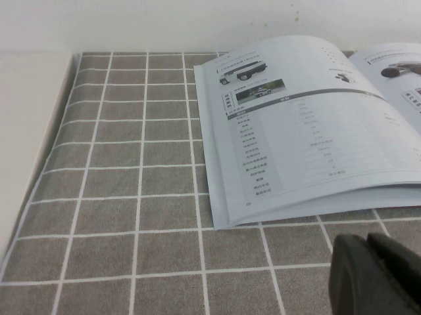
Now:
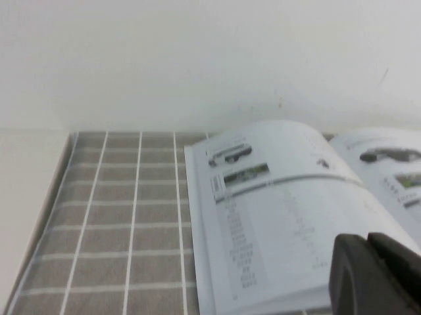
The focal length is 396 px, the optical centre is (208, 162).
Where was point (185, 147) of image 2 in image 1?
[195, 66]
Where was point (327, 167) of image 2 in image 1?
[347, 82]
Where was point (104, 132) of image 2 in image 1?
[109, 53]
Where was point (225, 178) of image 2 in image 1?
[237, 95]
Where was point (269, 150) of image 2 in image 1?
[284, 66]
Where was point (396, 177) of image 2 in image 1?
[419, 91]
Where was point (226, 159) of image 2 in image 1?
[238, 76]
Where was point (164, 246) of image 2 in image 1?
[175, 160]
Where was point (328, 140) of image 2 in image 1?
[347, 56]
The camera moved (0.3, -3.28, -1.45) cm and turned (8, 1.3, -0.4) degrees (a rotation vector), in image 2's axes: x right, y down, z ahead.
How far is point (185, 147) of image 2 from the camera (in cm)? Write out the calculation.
In image 1: (195, 66)
Lens distortion: small
With the camera's turn undone = (195, 66) rotated by (-8, -1.3, 0.4) degrees = (187, 123)
Disparity in y = 123 − 147 = -24 px
Pixels from centre = 123 − 162 = -39 px
Depth = (focal length × move down − pixels from centre × move ahead) / disparity = (396 × (-3.28) − (-39) × (-1.45)) / (-24) = (-1298.88 − 56.55) / (-24) = -1355.43 / (-24) = 56.5 cm
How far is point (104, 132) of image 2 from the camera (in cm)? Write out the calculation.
In image 1: (109, 53)
Lens distortion: small
With the camera's turn undone = (109, 53) rotated by (-8, -1.3, 0.4) degrees = (103, 109)
Disparity in y = 109 − 132 = -23 px
Pixels from centre = 109 − 162 = -53 px
Depth = (focal length × move down − pixels from centre × move ahead) / disparity = (396 × (-3.28) − (-53) × (-1.45)) / (-23) = (-1298.88 − 76.85) / (-23) = -1375.73 / (-23) = 59.8 cm
